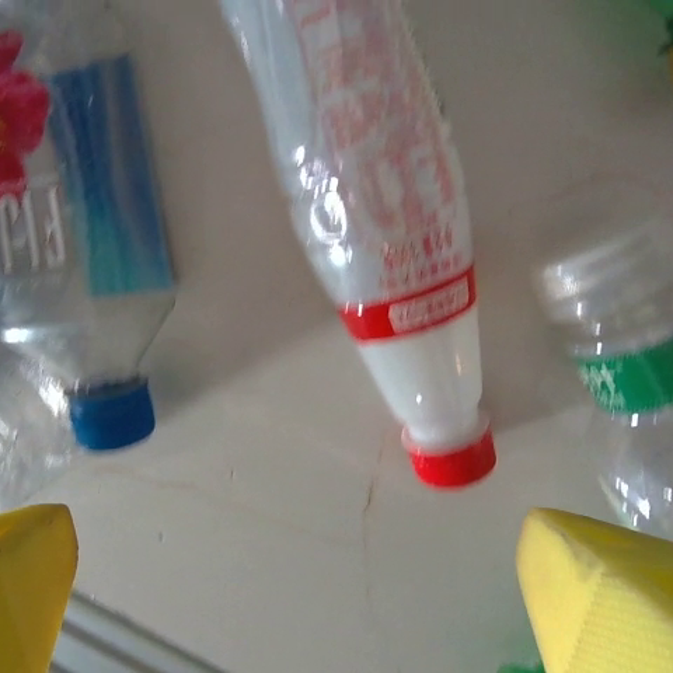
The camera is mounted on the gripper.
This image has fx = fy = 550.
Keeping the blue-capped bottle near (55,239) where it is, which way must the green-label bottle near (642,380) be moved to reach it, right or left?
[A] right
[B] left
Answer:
B
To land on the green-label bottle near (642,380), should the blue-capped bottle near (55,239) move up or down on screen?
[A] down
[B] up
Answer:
A
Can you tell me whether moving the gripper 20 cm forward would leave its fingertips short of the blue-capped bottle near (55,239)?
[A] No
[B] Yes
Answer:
A
